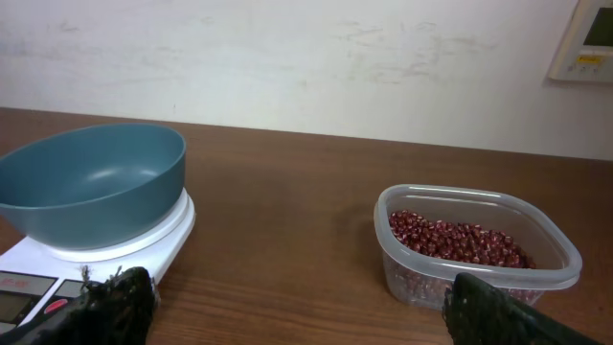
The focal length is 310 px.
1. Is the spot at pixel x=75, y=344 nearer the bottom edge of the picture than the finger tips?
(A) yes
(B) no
A
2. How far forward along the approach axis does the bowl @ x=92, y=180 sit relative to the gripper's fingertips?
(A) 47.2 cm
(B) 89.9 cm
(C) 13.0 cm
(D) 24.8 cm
D
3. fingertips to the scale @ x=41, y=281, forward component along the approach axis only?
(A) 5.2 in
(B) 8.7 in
A
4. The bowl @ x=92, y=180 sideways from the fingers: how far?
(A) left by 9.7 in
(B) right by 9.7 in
A
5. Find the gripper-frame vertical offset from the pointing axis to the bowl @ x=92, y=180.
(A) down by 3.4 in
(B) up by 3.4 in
A
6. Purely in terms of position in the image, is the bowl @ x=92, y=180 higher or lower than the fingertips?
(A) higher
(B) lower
A
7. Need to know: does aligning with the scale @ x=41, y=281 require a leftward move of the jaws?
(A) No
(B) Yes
B
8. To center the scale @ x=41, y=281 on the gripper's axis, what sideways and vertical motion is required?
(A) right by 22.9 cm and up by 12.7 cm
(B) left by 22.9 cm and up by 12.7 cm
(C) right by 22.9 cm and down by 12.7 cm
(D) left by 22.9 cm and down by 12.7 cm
D
